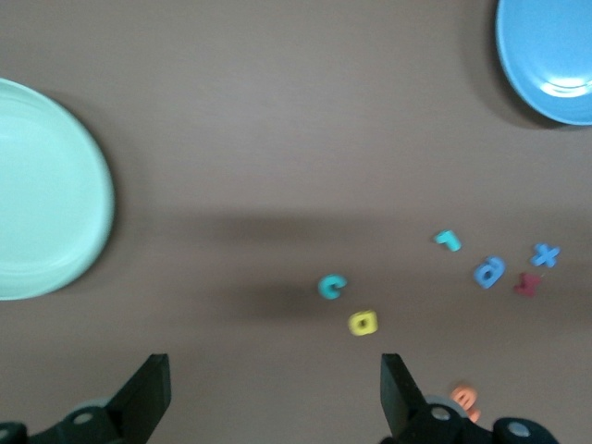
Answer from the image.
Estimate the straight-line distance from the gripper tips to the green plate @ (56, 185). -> 0.300 metres.
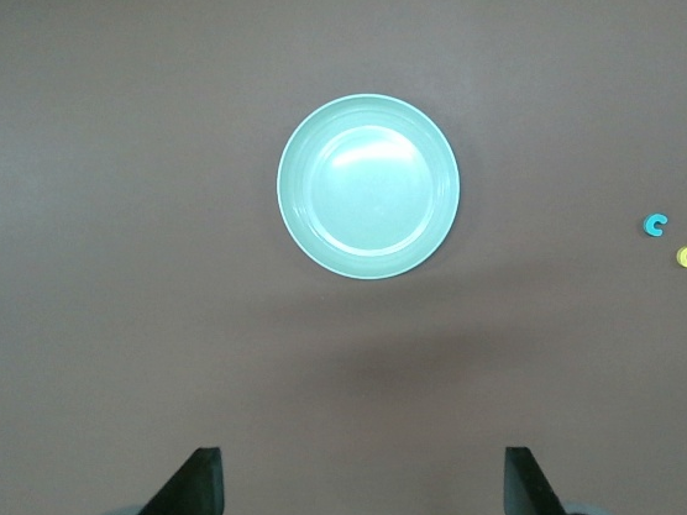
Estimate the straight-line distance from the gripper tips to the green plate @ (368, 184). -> 0.406 metres.
